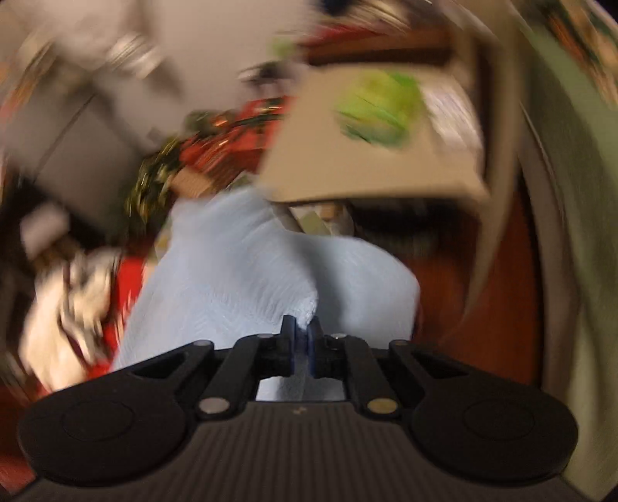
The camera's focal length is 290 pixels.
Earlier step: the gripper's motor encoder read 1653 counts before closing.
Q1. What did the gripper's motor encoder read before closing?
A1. It read 1653 counts.

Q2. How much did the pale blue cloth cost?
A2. Can't tell from a photo.

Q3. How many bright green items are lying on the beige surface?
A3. There is one bright green item on the beige surface.

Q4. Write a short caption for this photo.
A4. A black gripper holds a pale blue cloth in a cluttered room, with a beige surface behind it.

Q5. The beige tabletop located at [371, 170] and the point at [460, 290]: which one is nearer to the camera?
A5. the beige tabletop located at [371, 170]

